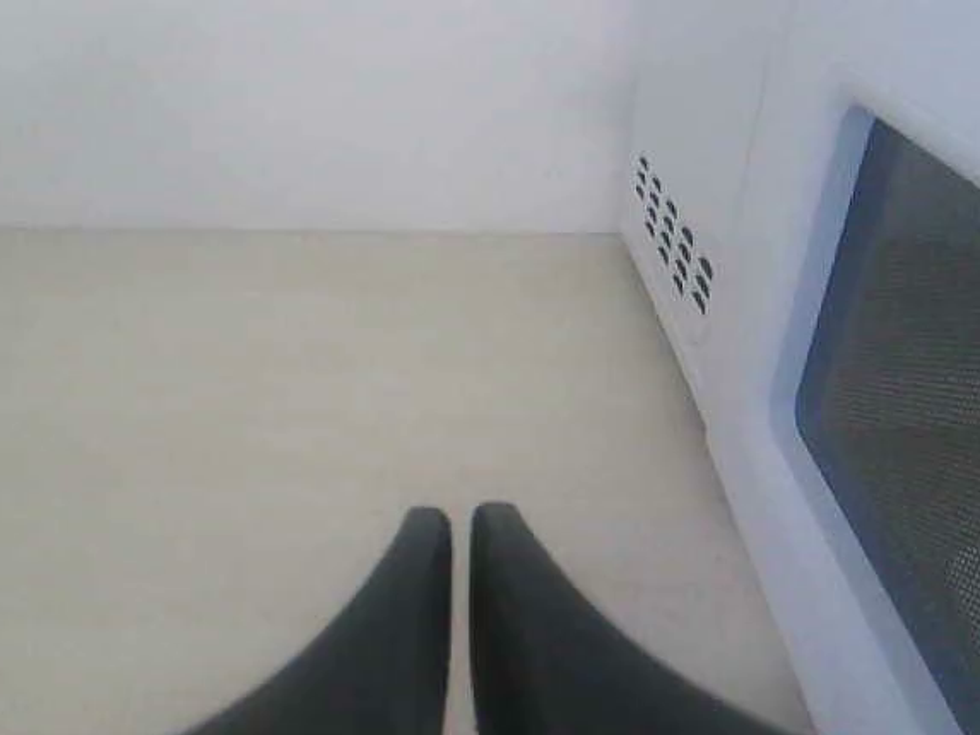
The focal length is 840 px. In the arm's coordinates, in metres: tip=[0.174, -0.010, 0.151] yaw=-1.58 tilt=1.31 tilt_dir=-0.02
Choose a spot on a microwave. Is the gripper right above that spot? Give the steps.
Microwave: at (816, 205)
Where the gripper would land: below the picture
Offset right in the picture: about 0.119 m
Offset up in the picture: about 0.187 m
Picture right, in the arm's axes = (cos(yaw), sin(yaw)) = (cos(-1.58), sin(-1.58)) = (-0.009, -1.000)
Picture up, in the arm's axes = (-sin(yaw), cos(yaw)) = (1.000, -0.009)
Move = offset right * picture right + offset up * picture up = 0.119 * (-0.009, -1.000) + 0.187 * (1.000, -0.009) = (0.186, -0.121) m
New position = tip + move = (0.174, -0.010) + (0.186, -0.121) = (0.360, -0.131) m
Length of the move = sqrt(0.186^2 + (-0.121)^2) = 0.222 m
Lined up (within 0.02 m)? 0.222 >= 0.02, so no
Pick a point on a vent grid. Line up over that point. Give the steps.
Vent grid: at (673, 238)
Where the gripper would land: below the picture
Offset right in the picture: about 0.120 m
Offset up in the picture: about 0.345 m
Picture right, in the arm's axes = (cos(yaw), sin(yaw)) = (cos(-1.58), sin(-1.58)) = (-0.009, -1.000)
Picture up, in the arm's axes = (-sin(yaw), cos(yaw)) = (1.000, -0.009)
Move = offset right * picture right + offset up * picture up = 0.120 * (-0.009, -1.000) + 0.345 * (1.000, -0.009) = (0.344, -0.123) m
New position = tip + move = (0.174, -0.010) + (0.344, -0.123) = (0.518, -0.133) m
Length of the move = sqrt(0.344^2 + (-0.123)^2) = 0.365 m
Already lined up (within 0.02 m)? 0.365 >= 0.02, so no
